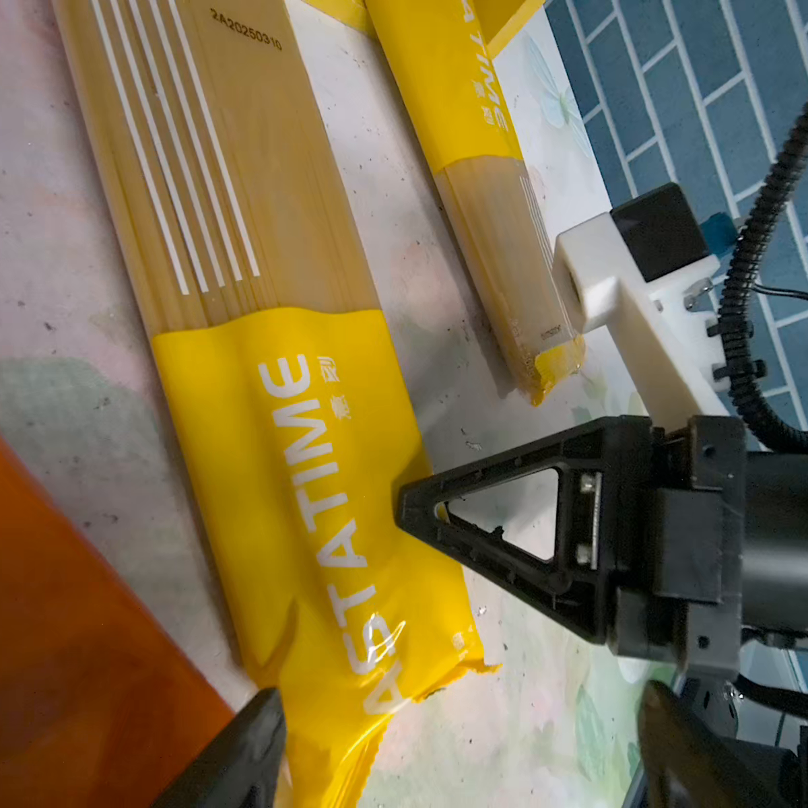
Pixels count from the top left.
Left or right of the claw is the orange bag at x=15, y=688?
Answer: My answer: left.
